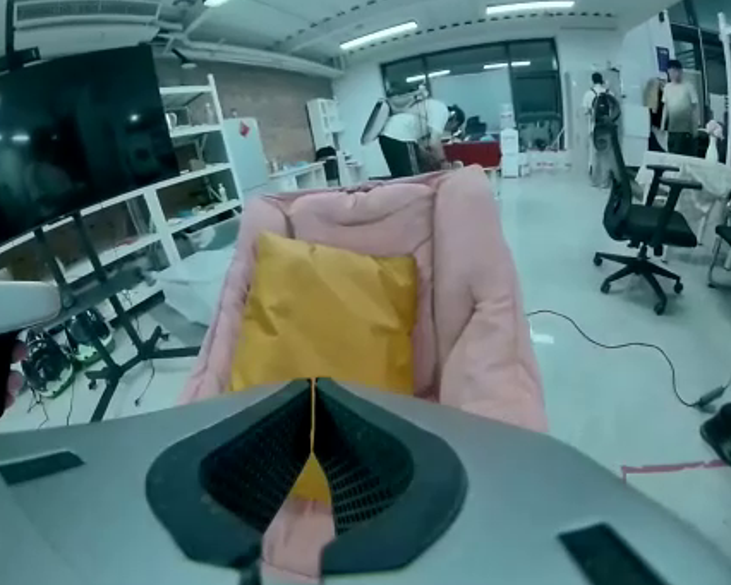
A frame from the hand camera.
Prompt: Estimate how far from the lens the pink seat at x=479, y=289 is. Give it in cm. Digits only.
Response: 48.4

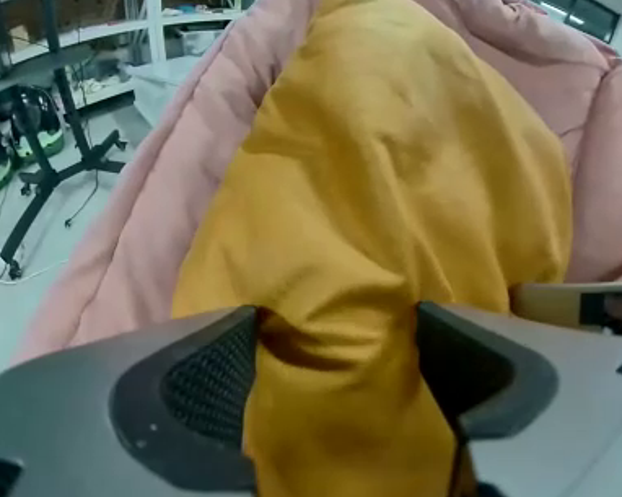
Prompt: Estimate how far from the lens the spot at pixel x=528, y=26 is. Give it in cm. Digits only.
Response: 16.0

